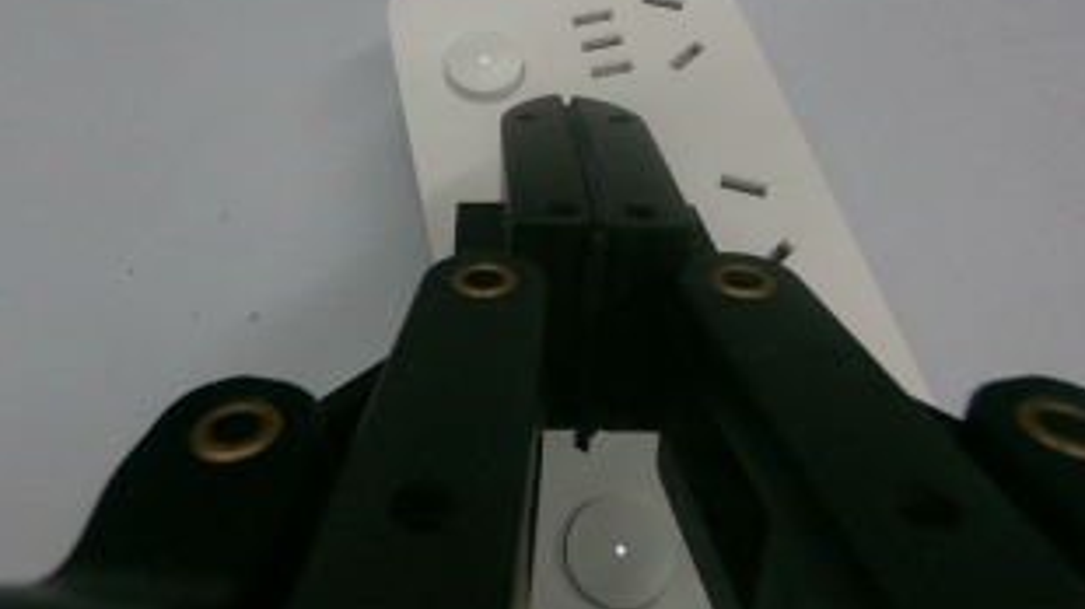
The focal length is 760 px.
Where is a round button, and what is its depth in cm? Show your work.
Pixel: (617, 544)
Edges: (565, 554), (670, 554)
Apparent span = 670 - 565 = 105 px
Physical span ≈ 1.4 cm
Depth = focal length * physical span / apparent span = 760 * 1.4 / 105 = 10.1 cm
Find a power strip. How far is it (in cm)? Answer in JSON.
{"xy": [589, 12], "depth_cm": 14.6}
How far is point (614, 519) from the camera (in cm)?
10.2
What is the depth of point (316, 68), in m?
0.182
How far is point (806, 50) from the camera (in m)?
0.181
